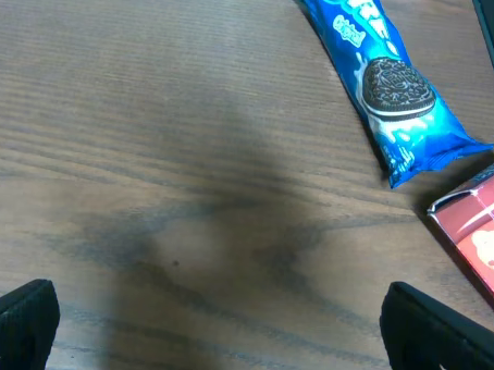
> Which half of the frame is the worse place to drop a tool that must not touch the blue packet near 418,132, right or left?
right
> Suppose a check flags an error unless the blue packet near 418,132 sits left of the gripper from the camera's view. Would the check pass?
no
